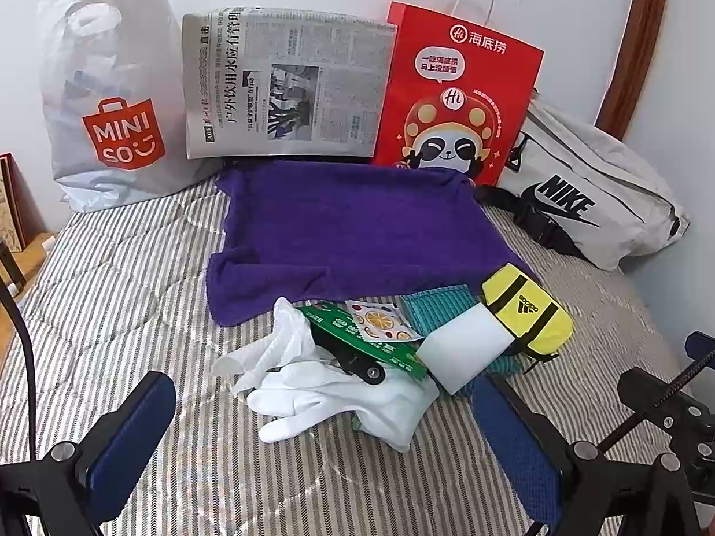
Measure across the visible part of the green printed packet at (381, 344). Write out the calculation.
Physical size ≈ 12.1 cm
Opposite edges: (304, 305), (426, 368)
Apparent size = sqrt((426 - 304)^2 + (368 - 305)^2) = 137 px
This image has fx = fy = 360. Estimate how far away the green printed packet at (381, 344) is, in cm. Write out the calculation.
Distance from the camera = focal length * physical size / apparent size = 360 * 12.1 / 137 = 31.8 cm
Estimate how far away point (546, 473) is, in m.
0.060
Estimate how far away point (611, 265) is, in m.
0.462
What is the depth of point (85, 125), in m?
0.311
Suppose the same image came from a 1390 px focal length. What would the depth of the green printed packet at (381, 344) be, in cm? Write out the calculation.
Distance from the camera = focal length * physical size / apparent size = 1390 * 12.1 / 137 = 122.8 cm
